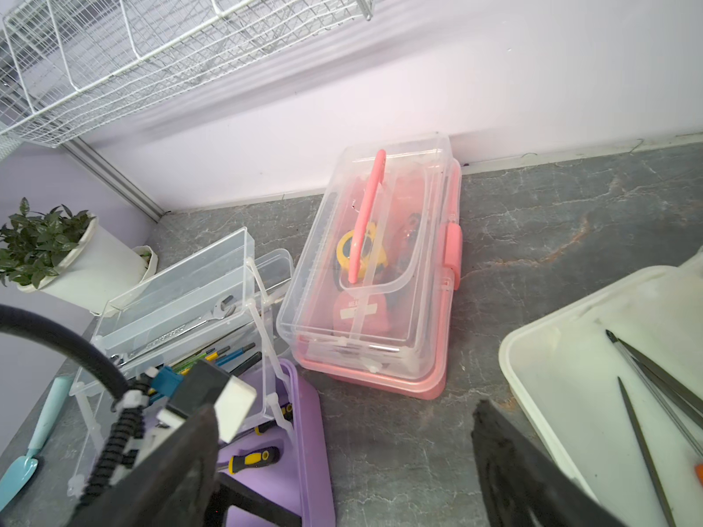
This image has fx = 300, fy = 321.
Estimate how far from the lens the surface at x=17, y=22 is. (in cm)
43.6
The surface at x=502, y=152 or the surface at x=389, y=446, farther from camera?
surface at x=502, y=152
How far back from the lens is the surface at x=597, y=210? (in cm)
35.7
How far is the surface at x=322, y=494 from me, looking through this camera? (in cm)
27.4
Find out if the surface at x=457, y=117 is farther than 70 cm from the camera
no
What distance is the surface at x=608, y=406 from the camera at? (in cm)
26.2
